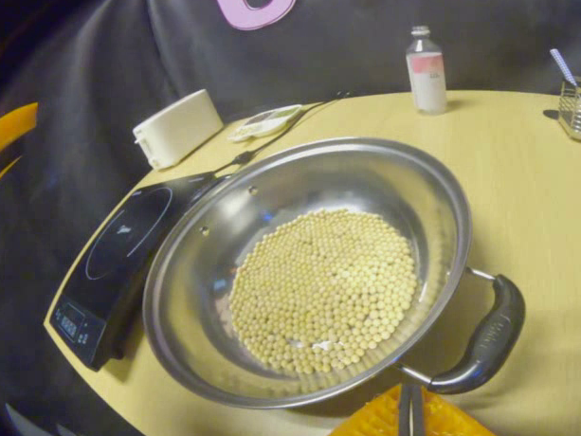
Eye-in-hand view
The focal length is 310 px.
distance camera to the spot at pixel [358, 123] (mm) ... 548
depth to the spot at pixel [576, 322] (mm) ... 136
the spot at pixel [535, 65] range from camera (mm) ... 433
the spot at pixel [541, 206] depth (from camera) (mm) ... 236
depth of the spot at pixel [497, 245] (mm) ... 225
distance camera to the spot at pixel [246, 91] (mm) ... 842
